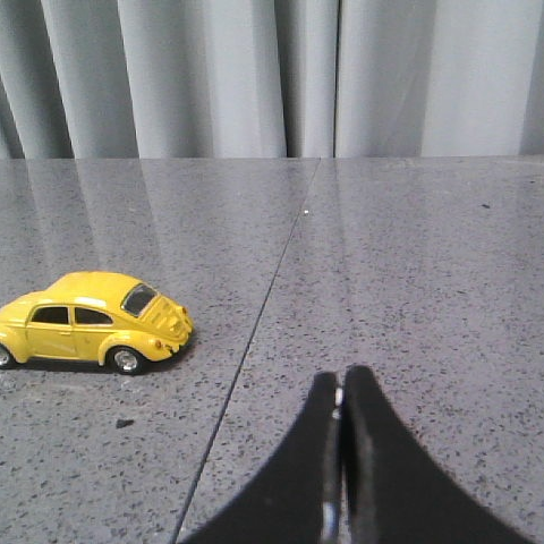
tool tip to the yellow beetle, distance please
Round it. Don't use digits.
Eight inches
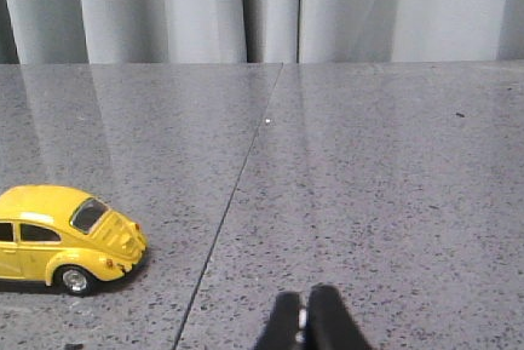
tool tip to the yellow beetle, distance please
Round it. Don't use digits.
Eight inches
